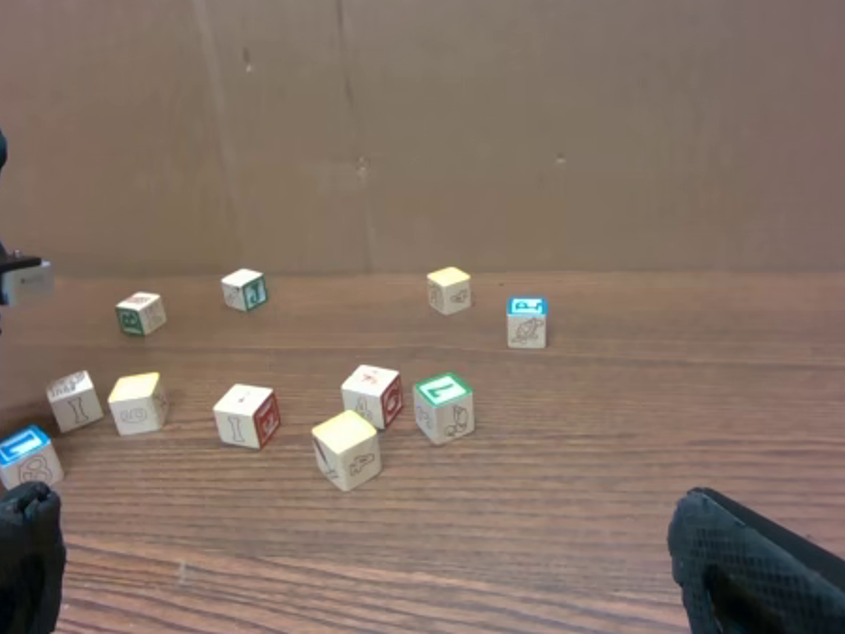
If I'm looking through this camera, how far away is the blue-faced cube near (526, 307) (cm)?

48.0 cm

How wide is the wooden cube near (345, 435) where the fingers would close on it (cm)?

4.1 cm

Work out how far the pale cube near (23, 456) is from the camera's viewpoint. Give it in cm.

37.2 cm

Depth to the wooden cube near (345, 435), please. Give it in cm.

36.3 cm

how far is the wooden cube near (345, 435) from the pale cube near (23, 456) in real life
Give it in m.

0.199 m

